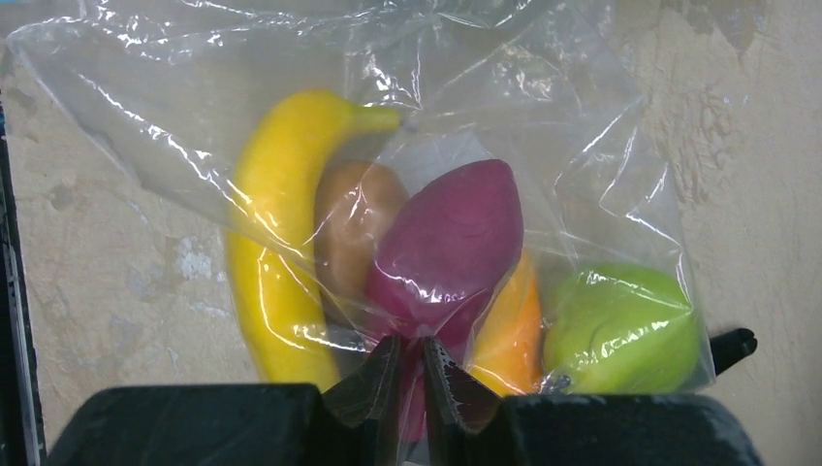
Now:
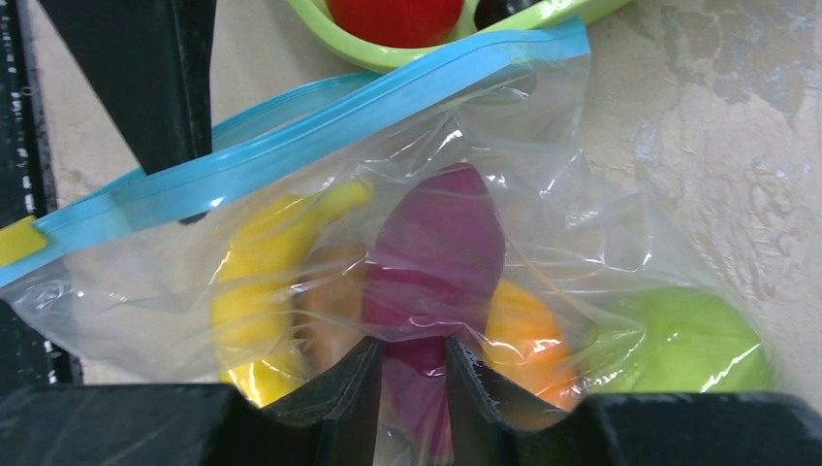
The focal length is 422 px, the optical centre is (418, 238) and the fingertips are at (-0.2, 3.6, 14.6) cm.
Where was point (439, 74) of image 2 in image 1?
out of view
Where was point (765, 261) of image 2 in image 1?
[704, 171]
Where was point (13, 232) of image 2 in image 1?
out of view
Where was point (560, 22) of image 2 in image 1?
out of view
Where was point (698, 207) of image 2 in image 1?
[660, 118]
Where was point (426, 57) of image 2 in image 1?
out of view
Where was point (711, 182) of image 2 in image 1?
[673, 97]
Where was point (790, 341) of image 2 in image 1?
[712, 239]
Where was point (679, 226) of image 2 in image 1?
[645, 133]
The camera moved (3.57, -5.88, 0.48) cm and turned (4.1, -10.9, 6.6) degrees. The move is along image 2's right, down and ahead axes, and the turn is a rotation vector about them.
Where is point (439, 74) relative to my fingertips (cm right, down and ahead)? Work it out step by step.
Same point in image 1: out of view, so can't triangulate
Estimated depth ≈ 14.2 cm
Right of the camera = (x - centre x) · depth / focal length = (439 - 418) · 14.2 / 422 = 0.7 cm
Down from the camera = (y - centre y) · depth / focal length = (74 - 238) · 14.2 / 422 = -5.5 cm
Offset = (right, down, depth) - fingertips = (0.7, -5.5, 14.2) - (-0.2, 3.6, 14.6) = (0.9, -9.1, -0.4) cm
Between the fingers? no
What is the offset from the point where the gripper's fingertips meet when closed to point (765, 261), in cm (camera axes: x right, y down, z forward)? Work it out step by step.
Same point in image 1: (704, 171)
Lens distortion: small
Corrected for the turn = (704, 171) rotated by (-4.1, 10.9, -6.6) degrees = (825, 151)
Parallax in y = 151 - 261 = -110 px
Pixels from centre = 151 - 238 = -87 px
Depth = (focal length · move down - pixels from centre · move ahead) / parallax = (422 · (-5.88) - (-87) · 0.48) / (-110) = (-2481.36 - (-41.76)) / (-110) = -2439.6 / (-110) = 22.2 cm
Right of the camera ≈ 18.5 cm
Down from the camera ≈ 1.2 cm
Offset = (right, down, depth) - fingertips = (18.5, 1.2, 22.2) - (-0.2, 3.6, 14.6) = (18.7, -2.4, 7.6) cm
Between the fingers? no
